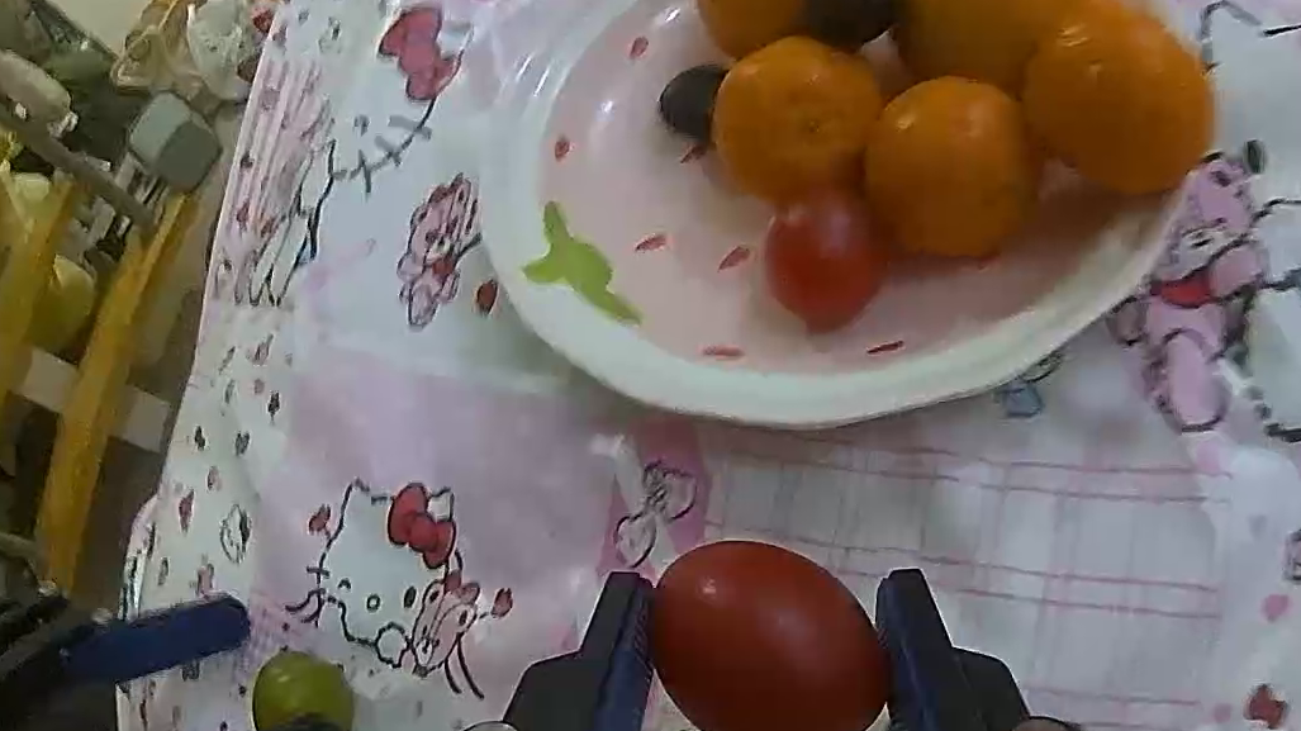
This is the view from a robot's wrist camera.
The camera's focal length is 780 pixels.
If the gripper ignored the item closer to the image's top edge, which of the small tomato at (825, 255) or the red tomato at (768, 651) would it pick? Format: JSON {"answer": "the red tomato"}
In pixel coordinates where y counts downward from the top row, which of the red tomato at (768, 651) or the small tomato at (825, 255) has the smaller y value? Format: JSON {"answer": "the small tomato"}
If the small tomato at (825, 255) and the red tomato at (768, 651) were slid sideways until both sat on one line of sight from the camera, which would be hidden behind the other, the red tomato at (768, 651) or the small tomato at (825, 255)? Format: JSON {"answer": "the small tomato"}
